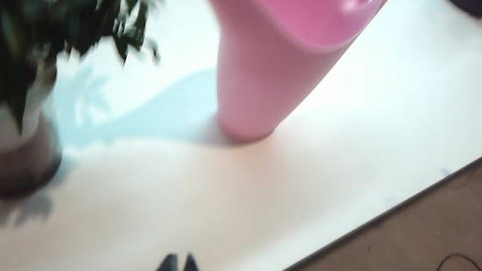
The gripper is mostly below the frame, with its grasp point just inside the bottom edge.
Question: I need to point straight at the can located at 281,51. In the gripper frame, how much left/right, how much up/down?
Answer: right 2.5 inches, down 1.8 inches

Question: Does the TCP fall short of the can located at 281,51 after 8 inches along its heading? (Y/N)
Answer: Y

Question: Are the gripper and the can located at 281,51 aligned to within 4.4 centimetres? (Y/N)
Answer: N

